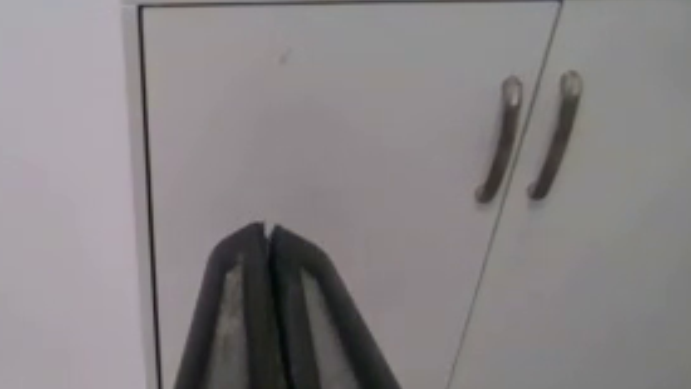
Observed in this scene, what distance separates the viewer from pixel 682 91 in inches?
22.27

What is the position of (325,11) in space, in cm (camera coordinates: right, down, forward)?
(-1.3, -10.1, 47.5)

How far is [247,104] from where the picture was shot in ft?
1.624

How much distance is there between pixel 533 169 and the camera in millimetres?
578

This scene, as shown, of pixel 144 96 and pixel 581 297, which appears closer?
pixel 144 96

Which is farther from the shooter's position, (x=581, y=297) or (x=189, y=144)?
(x=581, y=297)

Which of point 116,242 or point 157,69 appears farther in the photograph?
point 116,242

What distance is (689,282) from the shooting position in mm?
672

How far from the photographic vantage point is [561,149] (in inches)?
22.16

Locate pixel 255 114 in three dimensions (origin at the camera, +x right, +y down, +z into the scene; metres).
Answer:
(-0.055, -0.048, 0.501)

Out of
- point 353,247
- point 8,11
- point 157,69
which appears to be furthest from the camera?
point 8,11

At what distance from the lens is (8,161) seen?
79.5 cm

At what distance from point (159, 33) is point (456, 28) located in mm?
169

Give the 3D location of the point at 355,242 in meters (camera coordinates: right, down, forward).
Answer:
(0.005, 0.033, 0.580)

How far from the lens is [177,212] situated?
527 millimetres

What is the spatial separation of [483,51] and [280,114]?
0.123m

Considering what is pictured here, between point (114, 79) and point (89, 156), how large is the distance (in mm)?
89

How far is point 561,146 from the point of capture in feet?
1.842

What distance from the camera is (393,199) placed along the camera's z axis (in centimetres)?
56.5

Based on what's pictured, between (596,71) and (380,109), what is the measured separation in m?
0.133

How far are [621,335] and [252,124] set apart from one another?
1.216ft

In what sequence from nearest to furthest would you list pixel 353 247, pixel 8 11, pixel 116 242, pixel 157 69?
pixel 157 69 → pixel 353 247 → pixel 8 11 → pixel 116 242

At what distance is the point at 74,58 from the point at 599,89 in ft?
1.489
